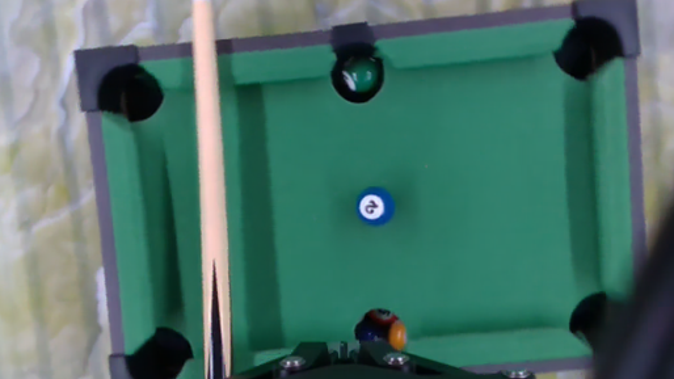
If I'm looking through this camera, how far away is the blue ball near (374, 207) (millimetres)? A rough figure will do.
roughly 364 mm

If I'm looking through this camera, how far away is the little pool table near (500, 126) (millimetres)? A rough figure will do.
roughly 375 mm

If I'm looking through this camera, how far away is the surface at (525, 185) (millimetres)? A rough figure will do.
roughly 378 mm

If I'm looking through this camera, how far away is the surface at (630, 129) (millimetres)? A rough figure will do.
roughly 351 mm

If I'm looking through this camera, how far away is the surface at (222, 210) (millimetres)? A rough figure will do.
roughly 352 mm

If I'm looking through this camera, how far away is the surface at (49, 4) (millimetres)? A rough figure will do.
roughly 435 mm

distance camera the surface at (418, 43)
(in millimetres) A rough figure will do.
roughly 354 mm

